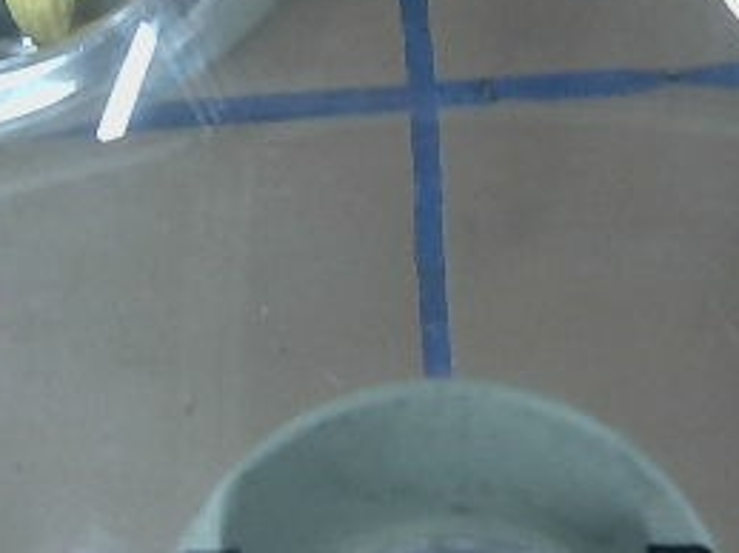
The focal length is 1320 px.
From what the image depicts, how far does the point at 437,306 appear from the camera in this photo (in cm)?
44.9

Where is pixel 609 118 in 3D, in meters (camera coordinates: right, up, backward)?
(0.083, 0.055, -0.455)

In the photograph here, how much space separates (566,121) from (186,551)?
32.5cm

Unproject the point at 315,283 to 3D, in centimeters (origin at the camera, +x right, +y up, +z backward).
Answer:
(-1.5, -0.2, -37.8)

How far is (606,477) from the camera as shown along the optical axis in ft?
0.509

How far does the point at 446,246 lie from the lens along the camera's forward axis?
0.444 m

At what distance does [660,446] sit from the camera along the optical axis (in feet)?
1.560

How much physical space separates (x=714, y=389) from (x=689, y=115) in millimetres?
99

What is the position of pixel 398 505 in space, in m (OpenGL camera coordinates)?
(0.003, -0.026, -0.151)

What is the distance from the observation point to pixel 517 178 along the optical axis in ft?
1.495

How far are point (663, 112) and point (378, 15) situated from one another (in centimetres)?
10.4

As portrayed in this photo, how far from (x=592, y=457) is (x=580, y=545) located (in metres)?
0.011

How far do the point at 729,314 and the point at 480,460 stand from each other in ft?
1.126

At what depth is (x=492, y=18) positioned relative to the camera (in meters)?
0.453

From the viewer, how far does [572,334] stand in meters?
0.464

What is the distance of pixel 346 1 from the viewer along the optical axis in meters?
0.450

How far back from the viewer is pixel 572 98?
0.455 metres

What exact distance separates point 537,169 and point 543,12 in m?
0.055
